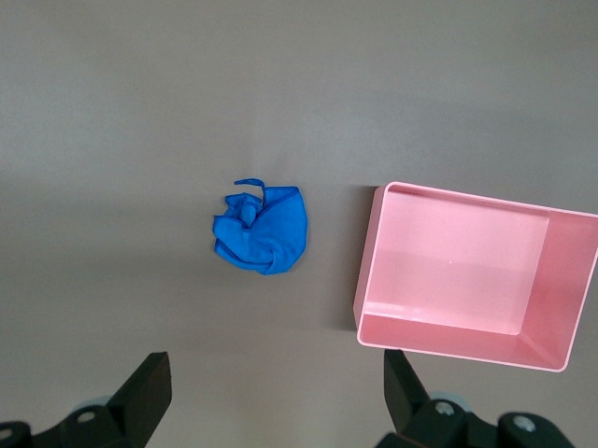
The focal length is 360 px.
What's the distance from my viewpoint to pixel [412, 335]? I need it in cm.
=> Approximately 57.8 cm
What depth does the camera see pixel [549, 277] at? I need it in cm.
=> Approximately 59.0 cm
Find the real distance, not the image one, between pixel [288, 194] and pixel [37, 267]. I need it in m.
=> Approximately 0.443 m
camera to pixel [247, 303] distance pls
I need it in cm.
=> Approximately 62.4 cm
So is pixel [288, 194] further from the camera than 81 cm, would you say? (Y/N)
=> N
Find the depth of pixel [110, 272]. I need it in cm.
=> Approximately 61.1 cm
